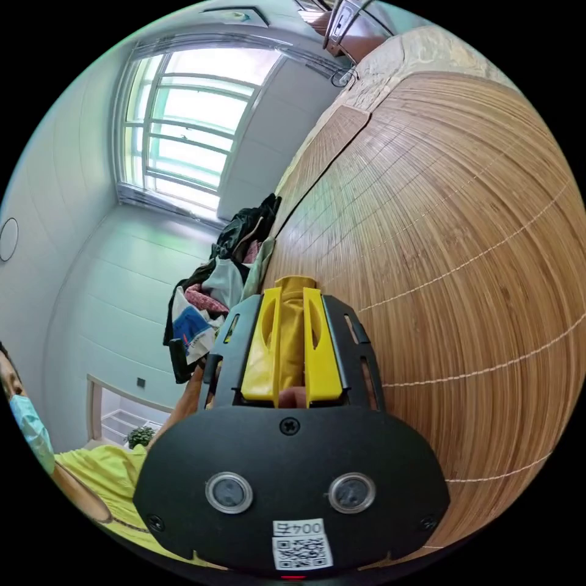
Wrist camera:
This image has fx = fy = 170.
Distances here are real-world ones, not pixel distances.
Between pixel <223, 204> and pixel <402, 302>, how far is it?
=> 297 cm.
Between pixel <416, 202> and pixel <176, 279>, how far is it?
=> 288 cm.
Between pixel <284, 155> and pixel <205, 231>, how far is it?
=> 193 cm.
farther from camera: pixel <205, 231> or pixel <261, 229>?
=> Pixel <205, 231>.
